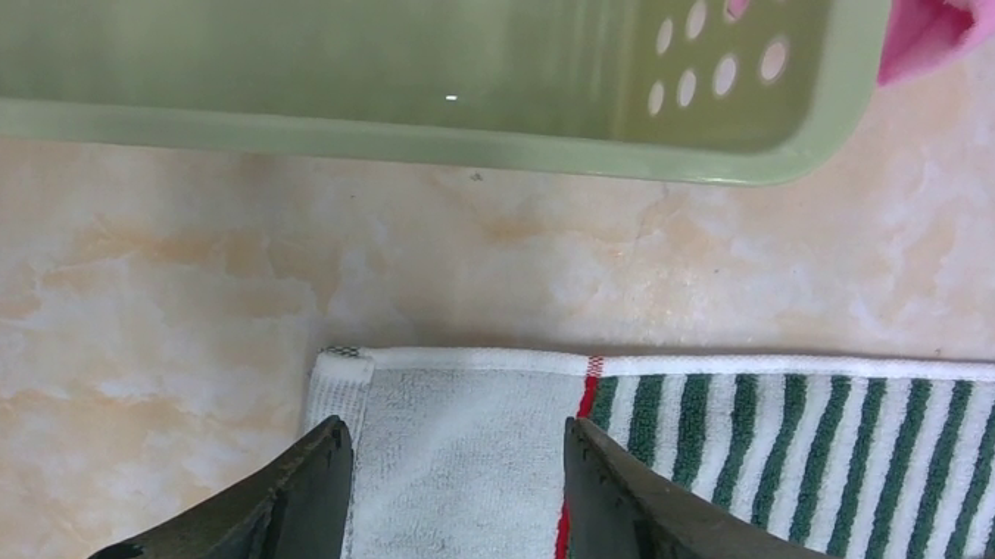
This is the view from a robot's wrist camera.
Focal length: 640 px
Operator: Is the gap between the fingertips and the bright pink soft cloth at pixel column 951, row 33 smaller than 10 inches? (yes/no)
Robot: Yes
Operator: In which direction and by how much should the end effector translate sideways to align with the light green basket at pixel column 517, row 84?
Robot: 0.017 metres right
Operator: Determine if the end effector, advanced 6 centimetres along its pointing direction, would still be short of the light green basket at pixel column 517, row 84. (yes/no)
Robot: Yes
